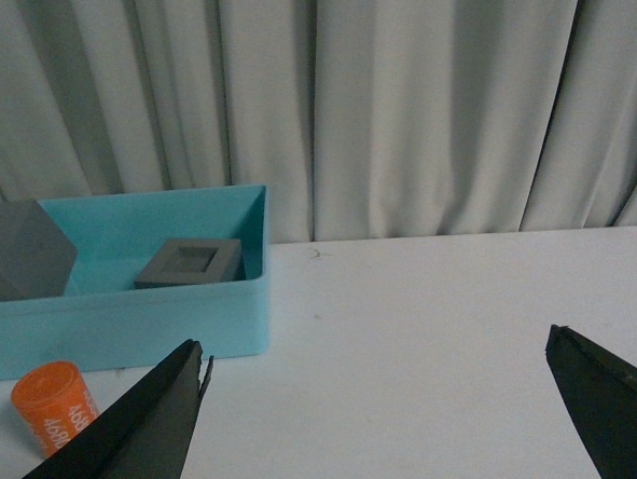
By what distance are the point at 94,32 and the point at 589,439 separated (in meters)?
0.558

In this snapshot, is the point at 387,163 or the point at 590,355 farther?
the point at 387,163

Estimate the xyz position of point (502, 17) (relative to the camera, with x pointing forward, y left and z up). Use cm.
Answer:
(48.2, -20.8, 25.0)

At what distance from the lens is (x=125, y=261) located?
621 millimetres

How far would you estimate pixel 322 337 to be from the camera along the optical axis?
480 millimetres

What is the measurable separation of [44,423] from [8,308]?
126mm

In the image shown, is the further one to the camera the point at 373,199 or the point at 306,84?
the point at 373,199

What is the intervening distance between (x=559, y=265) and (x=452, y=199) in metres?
0.173

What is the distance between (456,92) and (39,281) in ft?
1.771

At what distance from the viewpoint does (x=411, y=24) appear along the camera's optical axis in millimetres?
492

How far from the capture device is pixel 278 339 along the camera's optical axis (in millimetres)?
479

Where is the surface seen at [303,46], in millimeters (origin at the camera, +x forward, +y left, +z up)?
(511, 18, 228)

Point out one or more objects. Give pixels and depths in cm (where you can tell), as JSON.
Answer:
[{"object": "cylinder", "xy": [54, 407], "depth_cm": 31.2}, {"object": "box", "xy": [139, 308]}]

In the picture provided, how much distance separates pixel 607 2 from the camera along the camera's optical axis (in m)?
0.466

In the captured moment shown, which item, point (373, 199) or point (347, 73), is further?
point (373, 199)

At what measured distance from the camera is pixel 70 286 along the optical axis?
57.7cm

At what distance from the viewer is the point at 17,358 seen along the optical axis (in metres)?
0.423

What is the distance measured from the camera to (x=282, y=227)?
643mm
